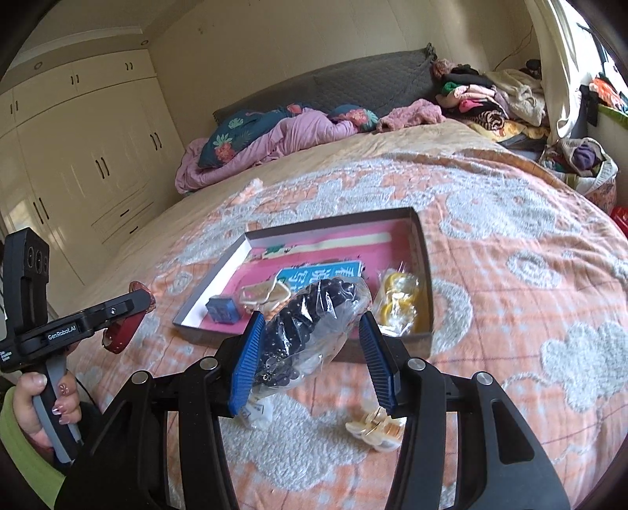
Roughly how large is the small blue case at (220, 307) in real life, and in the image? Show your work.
True size ≈ 4.1 cm
Opposite edges: (215, 295), (229, 324)
Apparent size = sqrt((229 - 215)^2 + (324 - 295)^2) = 32 px
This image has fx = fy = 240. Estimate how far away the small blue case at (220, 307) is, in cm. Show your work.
Distance = focal length * true size / apparent size = 240 * 4.1 / 32 = 30.7 cm
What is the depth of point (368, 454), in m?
0.134
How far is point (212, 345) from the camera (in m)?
0.265
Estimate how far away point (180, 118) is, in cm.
225.2
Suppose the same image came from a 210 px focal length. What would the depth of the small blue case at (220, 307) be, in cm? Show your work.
Distance = focal length * true size / apparent size = 210 * 4.1 / 32 = 26.9 cm
